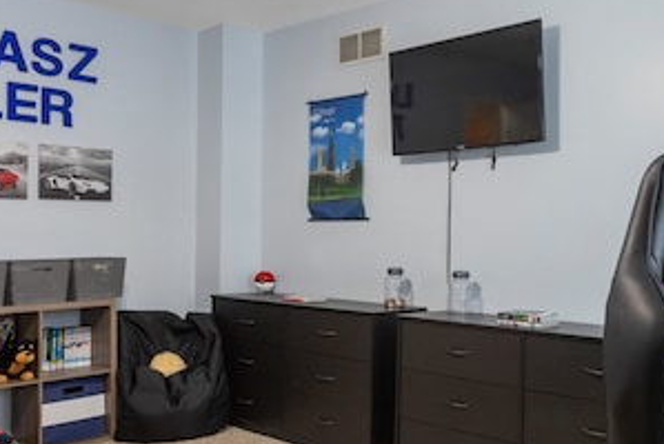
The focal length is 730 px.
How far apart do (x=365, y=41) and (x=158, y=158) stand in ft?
5.13

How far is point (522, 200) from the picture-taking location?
3490 millimetres

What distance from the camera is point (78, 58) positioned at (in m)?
4.63

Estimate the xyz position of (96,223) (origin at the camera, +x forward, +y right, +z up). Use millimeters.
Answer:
(4653, -1370, -19)

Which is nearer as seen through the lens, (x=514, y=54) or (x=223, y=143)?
(x=514, y=54)

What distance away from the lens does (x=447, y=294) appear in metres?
3.85

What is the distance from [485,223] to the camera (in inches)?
144

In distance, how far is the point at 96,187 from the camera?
15.3 feet

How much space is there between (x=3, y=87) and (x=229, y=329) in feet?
5.91

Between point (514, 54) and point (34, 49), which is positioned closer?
point (514, 54)

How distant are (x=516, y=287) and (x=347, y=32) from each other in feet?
6.28

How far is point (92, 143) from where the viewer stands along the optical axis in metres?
4.67

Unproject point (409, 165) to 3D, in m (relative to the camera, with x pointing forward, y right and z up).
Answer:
(4.08, 0.45, 0.31)

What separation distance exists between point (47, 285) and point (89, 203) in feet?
2.16

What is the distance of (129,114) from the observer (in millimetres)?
4831

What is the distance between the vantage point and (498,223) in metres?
3.60

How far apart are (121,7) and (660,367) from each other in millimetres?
4294

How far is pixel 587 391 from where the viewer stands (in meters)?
2.77

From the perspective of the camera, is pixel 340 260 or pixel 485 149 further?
pixel 340 260

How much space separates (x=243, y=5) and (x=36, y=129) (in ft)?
4.46

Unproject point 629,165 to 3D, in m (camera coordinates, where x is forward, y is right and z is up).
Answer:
(3.08, 1.31, 0.25)
